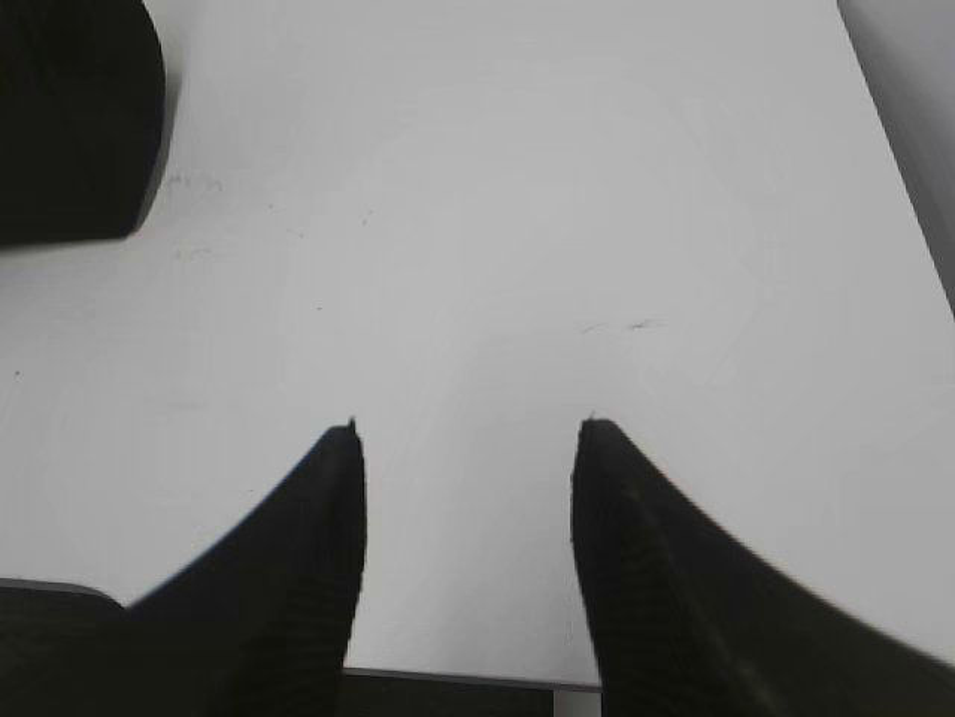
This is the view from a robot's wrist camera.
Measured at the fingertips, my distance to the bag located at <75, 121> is 338 mm.
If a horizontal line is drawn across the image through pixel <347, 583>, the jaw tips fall above it.
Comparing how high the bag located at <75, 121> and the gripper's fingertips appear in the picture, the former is higher.
